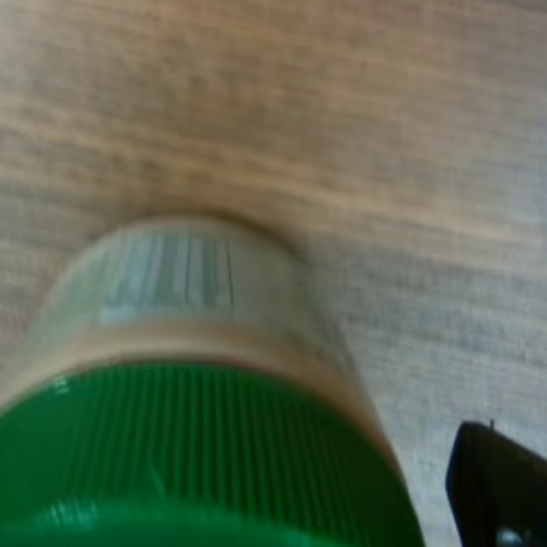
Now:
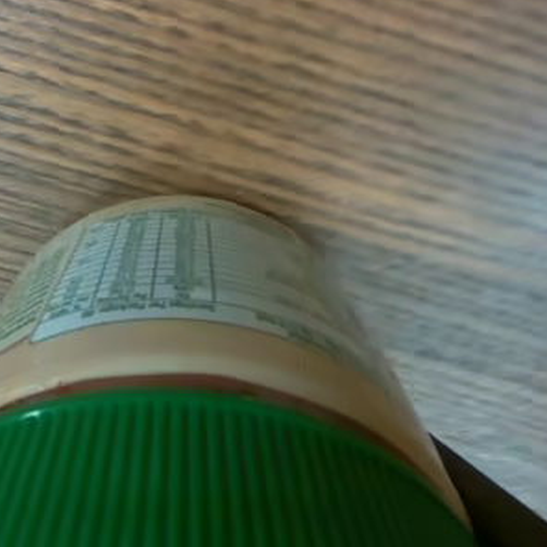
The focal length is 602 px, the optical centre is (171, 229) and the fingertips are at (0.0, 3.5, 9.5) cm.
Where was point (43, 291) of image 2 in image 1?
[98, 288]
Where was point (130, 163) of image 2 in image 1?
[160, 188]
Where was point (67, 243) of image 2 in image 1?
[111, 254]
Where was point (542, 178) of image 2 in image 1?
[518, 180]
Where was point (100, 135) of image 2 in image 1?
[136, 167]
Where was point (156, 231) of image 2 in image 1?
[186, 249]
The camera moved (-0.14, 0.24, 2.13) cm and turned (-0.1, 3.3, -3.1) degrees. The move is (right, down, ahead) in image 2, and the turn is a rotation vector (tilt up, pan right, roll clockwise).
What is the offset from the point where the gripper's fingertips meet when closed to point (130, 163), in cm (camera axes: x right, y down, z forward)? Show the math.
Match in image 1: (160, 188)
Lens distortion: small
With the camera's turn undone = (160, 188) rotated by (0.1, -3.3, 3.1) degrees = (128, 185)
Parallax in y = 185 − 163 = 22 px
Pixels from centre = 185 − 229 = -44 px
Depth = (focal length × move down − pixels from centre × move ahead) / parallax = (602 × 0.24 − (-44) × 2.13) / 22 = (144.48 − (-93.72)) / 22 = 238.2 / 22 = 10.8 cm
Right of the camera = (x − centre x) × depth / focal length = (130 − 171) × 10.8 / 602 = -0.7 cm
Down from the camera = (y − centre y) × depth / focal length = (163 − 229) × 10.8 / 602 = -1.2 cm
Offset = (right, down, depth) − fingertips = (-0.7, -1.2, 10.8) − (0.0, 3.5, 9.5) = (-0.7, -4.7, 1.3) cm
Would the fingertips close on that exact spot? no
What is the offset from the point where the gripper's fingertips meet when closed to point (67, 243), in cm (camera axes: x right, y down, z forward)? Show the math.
Match in image 1: (111, 254)
Lens distortion: small, but the shift is too small to rely on once the turn is undone
Depth by eye ≈ 10.1 cm
Right of the camera = (x − centre x) × depth / focal length = (67 − 171) × 10.1 / 602 = -1.7 cm
Down from the camera = (y − centre y) × depth / focal length = (243 − 229) × 10.1 / 602 = 0.2 cm
Offset = (right, down, depth) − fingertips = (-1.7, 0.2, 10.1) − (0.0, 3.5, 9.5) = (-1.7, -3.3, 0.6) cm
Would the fingertips close on that exact spot? no
